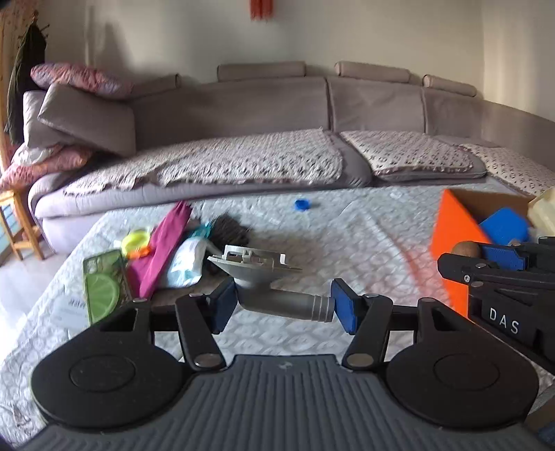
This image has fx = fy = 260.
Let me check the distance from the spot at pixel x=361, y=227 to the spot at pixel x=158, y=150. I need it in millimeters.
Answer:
Roughly 1110 millimeters in a straight line.
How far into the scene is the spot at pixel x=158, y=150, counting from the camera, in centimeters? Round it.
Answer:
It's about 114 centimeters away.
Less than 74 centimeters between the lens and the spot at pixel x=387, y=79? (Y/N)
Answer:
N
